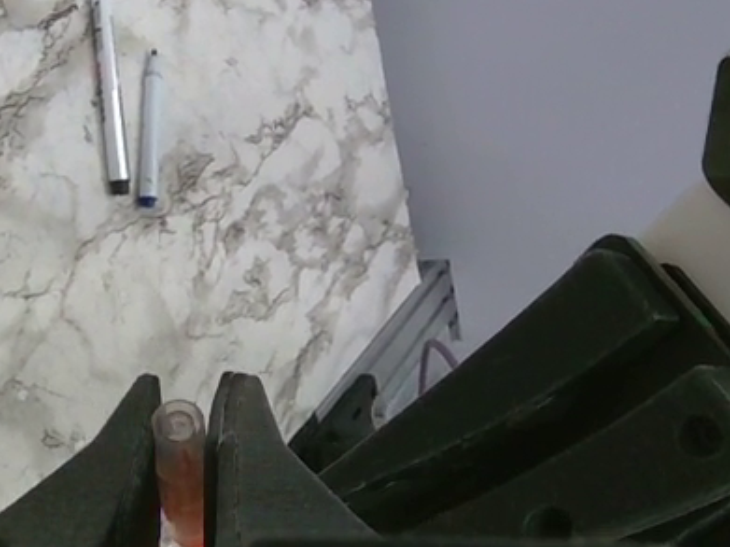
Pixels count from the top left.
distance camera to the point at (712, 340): 17 cm
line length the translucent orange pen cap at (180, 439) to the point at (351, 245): 56 cm
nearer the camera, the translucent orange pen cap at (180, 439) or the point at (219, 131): the translucent orange pen cap at (180, 439)
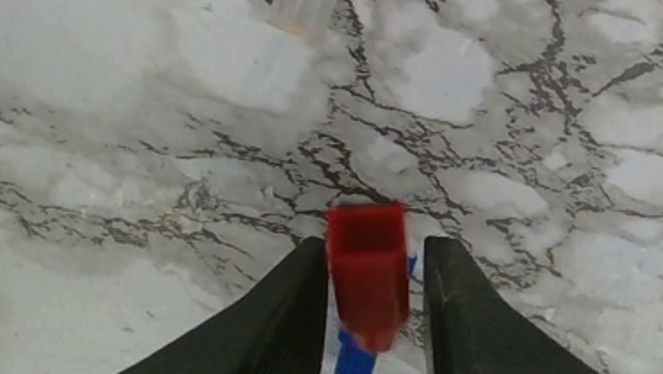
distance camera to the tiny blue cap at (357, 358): 18 cm
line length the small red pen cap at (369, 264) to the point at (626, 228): 7 cm
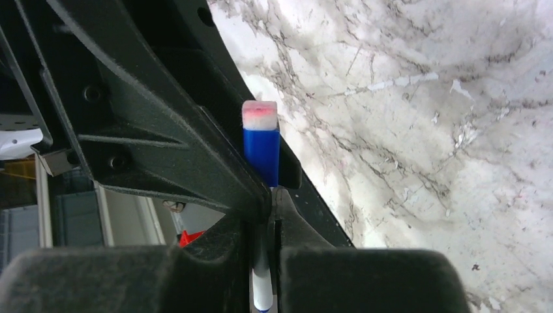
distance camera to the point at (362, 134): 27 cm
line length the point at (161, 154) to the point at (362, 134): 21 cm
